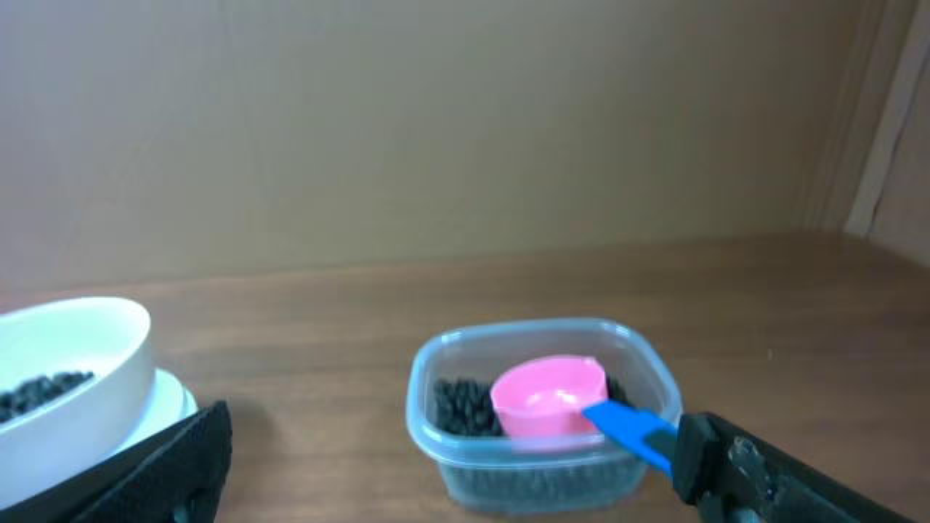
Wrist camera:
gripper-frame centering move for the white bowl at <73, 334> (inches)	left by 12 / down by 5
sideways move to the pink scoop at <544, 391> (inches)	right by 2
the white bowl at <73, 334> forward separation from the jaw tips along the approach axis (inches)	9
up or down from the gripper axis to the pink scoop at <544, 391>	down
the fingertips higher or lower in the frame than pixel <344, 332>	lower
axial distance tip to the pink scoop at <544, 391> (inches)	7
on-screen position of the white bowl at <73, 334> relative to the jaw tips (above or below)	above
